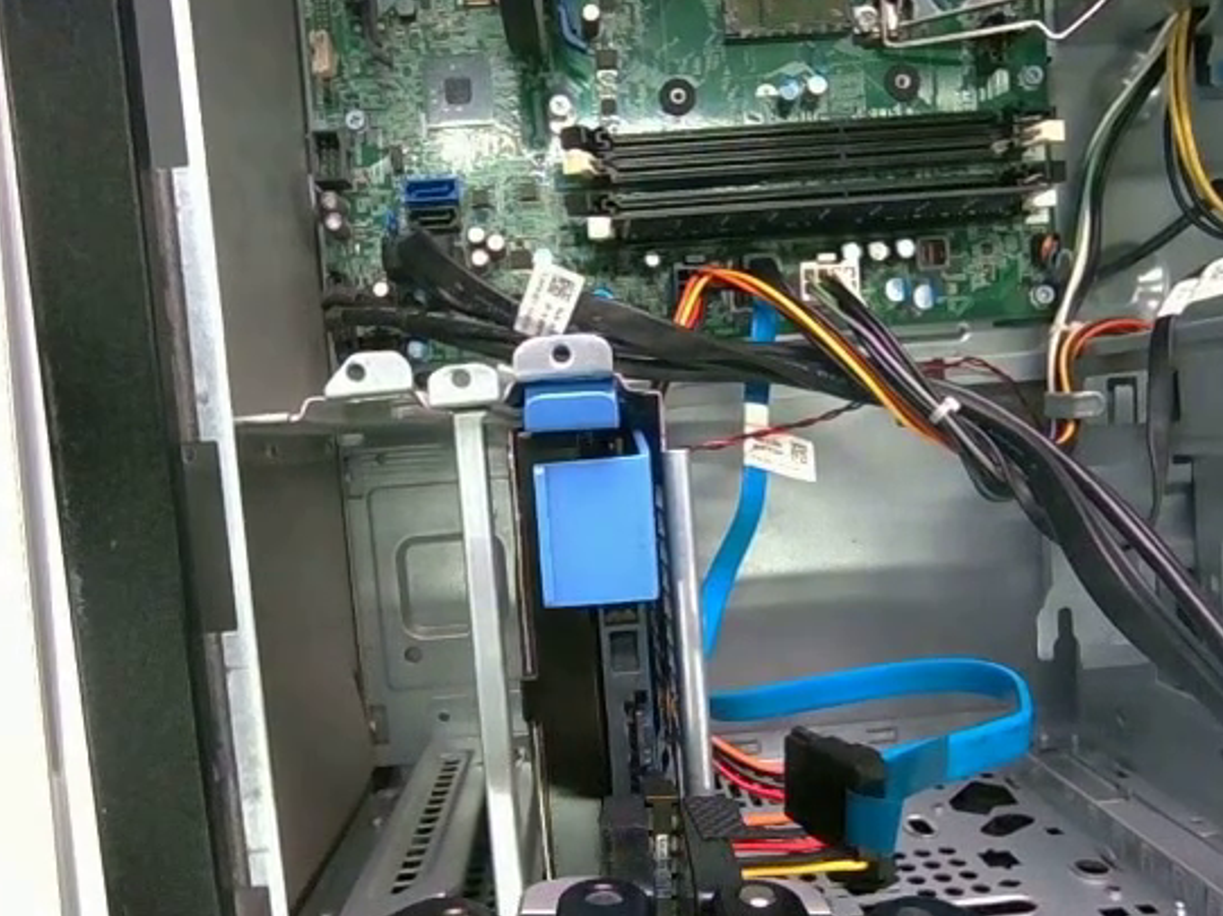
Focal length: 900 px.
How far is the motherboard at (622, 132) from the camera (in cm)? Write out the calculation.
Physical size ≈ 23.7 cm
Edges: (313, 132), (1047, 132)
Apparent size = 1047 − 313 = 734 px
Depth = focal length × physical size ÷ apparent size = 900 × 23.7 ÷ 734 = 29.1 cm
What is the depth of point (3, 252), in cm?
31.3
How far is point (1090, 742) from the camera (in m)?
0.310
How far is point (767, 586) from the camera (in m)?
0.327
